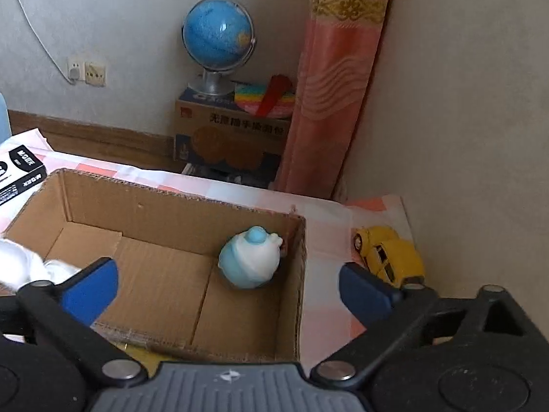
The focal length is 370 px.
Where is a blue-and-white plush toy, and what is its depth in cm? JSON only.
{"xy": [250, 258], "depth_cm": 28.0}
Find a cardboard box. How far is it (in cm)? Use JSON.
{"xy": [164, 197], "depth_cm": 30.7}
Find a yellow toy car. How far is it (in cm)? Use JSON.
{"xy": [389, 253], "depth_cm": 31.4}
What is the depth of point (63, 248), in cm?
31.5
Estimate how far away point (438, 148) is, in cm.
36.5
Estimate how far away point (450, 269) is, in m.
0.286
